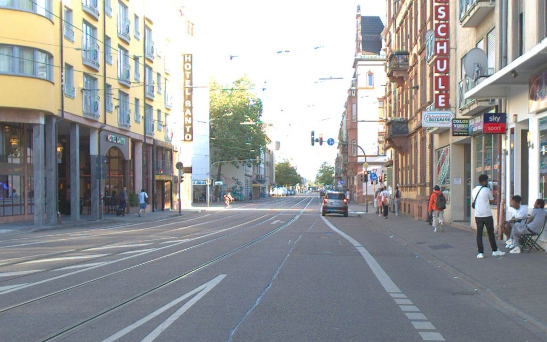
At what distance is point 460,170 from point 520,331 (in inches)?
864

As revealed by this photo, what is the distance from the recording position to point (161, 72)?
6104 centimetres

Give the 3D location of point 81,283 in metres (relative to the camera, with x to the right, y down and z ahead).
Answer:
(-3.31, 1.87, 13.27)

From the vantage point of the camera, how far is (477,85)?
1926cm

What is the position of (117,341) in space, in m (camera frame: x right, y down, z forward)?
(-1.64, 1.71, 8.03)

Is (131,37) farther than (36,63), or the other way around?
(131,37)

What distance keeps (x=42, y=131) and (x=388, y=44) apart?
1115 inches

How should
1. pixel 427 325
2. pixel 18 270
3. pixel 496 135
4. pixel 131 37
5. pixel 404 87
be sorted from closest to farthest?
pixel 427 325
pixel 18 270
pixel 496 135
pixel 404 87
pixel 131 37

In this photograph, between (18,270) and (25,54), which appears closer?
(18,270)

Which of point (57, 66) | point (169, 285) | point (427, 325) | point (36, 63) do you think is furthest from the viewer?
point (57, 66)

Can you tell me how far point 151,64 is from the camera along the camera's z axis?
57631 mm

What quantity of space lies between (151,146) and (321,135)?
13007 mm

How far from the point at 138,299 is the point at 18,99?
82.3 feet

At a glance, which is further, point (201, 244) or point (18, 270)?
point (201, 244)

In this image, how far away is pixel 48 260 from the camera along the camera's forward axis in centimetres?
1812

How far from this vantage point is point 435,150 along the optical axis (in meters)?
34.6

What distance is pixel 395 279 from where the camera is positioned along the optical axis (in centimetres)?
1382

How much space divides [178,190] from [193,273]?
178 feet

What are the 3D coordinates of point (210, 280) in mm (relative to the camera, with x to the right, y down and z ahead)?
(-1101, 1845, 13335)

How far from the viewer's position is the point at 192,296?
11360 millimetres

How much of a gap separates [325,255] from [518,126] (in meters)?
6.33

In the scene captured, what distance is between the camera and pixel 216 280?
13.3 m

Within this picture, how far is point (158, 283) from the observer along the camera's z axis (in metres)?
13.3
